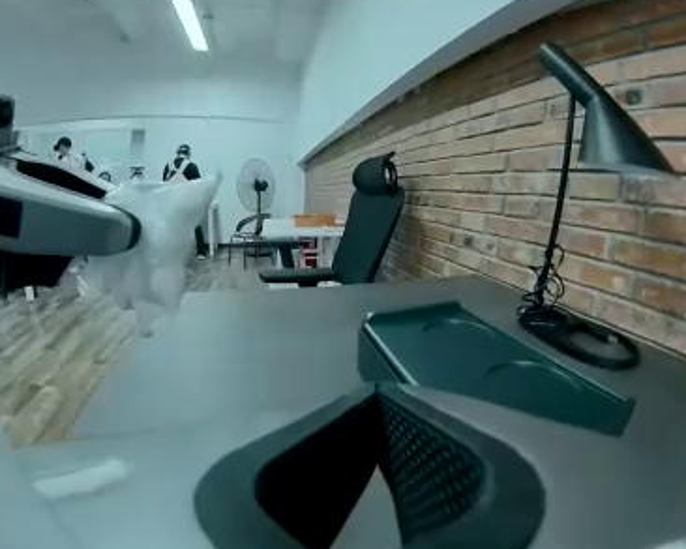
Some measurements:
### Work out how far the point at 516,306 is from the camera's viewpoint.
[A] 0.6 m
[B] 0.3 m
A

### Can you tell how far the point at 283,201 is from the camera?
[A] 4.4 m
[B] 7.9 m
A

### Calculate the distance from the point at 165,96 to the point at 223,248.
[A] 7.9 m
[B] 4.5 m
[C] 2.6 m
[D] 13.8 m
C

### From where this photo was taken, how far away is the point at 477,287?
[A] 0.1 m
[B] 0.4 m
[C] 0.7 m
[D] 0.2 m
C

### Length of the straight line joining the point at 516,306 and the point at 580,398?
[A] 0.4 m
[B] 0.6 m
A

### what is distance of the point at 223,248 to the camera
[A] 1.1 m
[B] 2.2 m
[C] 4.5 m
C

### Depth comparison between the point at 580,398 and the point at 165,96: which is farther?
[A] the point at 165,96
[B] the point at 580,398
A

